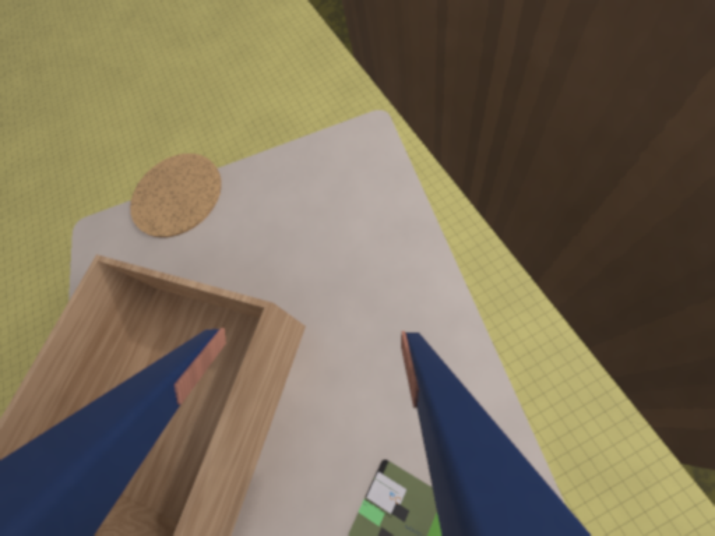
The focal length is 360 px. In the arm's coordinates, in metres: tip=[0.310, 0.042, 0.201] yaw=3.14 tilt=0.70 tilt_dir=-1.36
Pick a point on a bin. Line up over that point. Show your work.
Bin: pixel (129, 339)
Where the gripper would land if it went straight down: (363, 370)
Error right in the image ≈ -0.208 m
Error up in the image ≈ 0.028 m
Image right, in the arm's axes = (cos(yaw), sin(yaw)) = (cos(3.14), sin(3.14)) = (-1.000, 0.002)
Image up, in the arm's axes = (-sin(yaw), cos(yaw)) = (-0.002, -1.000)
Move = error right × image right + error up × image up = -0.208 × (-1.000, 0.002) + 0.028 × (-0.002, -1.000) = (0.208, -0.028) m
Goal = tip + move = (0.310, 0.042) + (0.208, -0.028) = (0.518, 0.014) m
Length of the move = √(0.208² + (-0.028)²) = 0.210 m
Lined up to begin with (within 0.02 m)? 0.210 ≥ 0.02, so no
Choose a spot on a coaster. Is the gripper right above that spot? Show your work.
Coaster: pixel (176, 196)
Where the gripper would land if it went straight down: (363, 370)
Error right in the image ≈ -0.194 m
Error up in the image ≈ 0.175 m
Image right, in the arm's axes = (cos(yaw), sin(yaw)) = (cos(3.14), sin(3.14)) = (-1.000, 0.002)
Image up, in the arm's axes = (-sin(yaw), cos(yaw)) = (-0.002, -1.000)
Move = error right × image right + error up × image up = -0.194 × (-1.000, 0.002) + 0.175 × (-0.002, -1.000) = (0.194, -0.175) m
Goal = tip + move = (0.310, 0.042) + (0.194, -0.175) = (0.504, -0.133) m
Length of the move = √(0.194² + (-0.175)²) = 0.261 m
Lined up (within 0.02 m)? 0.261 ≥ 0.02, so no
